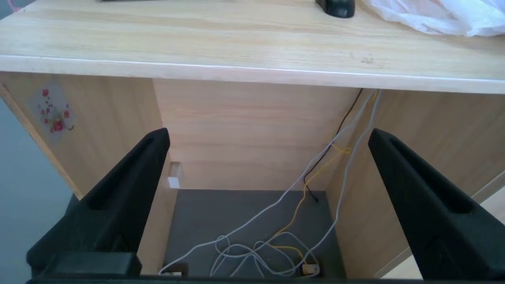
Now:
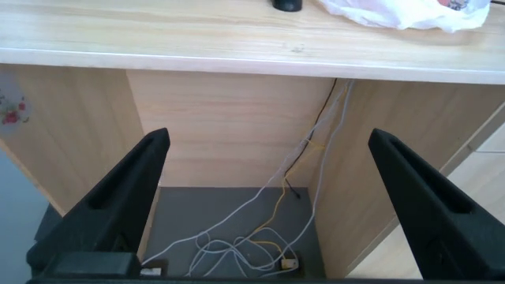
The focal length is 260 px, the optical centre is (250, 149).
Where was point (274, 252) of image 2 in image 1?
[294, 257]
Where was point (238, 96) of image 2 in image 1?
[264, 100]
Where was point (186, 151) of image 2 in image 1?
[207, 155]
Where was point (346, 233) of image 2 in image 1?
[372, 240]
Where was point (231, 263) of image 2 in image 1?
[252, 268]
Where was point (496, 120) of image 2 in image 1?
out of view
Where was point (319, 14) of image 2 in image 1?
[375, 21]
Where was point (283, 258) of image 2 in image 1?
[305, 263]
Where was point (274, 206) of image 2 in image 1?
[294, 210]
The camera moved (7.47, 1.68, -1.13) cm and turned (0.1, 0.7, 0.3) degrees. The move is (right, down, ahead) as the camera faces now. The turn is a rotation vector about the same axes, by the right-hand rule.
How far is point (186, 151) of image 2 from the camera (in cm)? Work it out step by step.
In image 1: (207, 155)
Lens distortion: small
With the camera's turn undone = (207, 155) rotated by (-0.1, -0.7, -0.3) degrees = (204, 156)
Shift in x = 204 - 186 = 18 px
Pixels from centre = 204 - 250 = -46 px
Depth = (focal length × move right - pixels from centre × move ahead) / shift = (260 × 7.47 - (-46) × (-1.13)) / 18 = (1942.2 - 51.98) / 18 = 1890.22 / 18 = 105.0 cm
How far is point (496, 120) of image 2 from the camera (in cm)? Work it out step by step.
In image 1: out of view, so can't triangulate
Depth by eye ≈ 40.4 cm
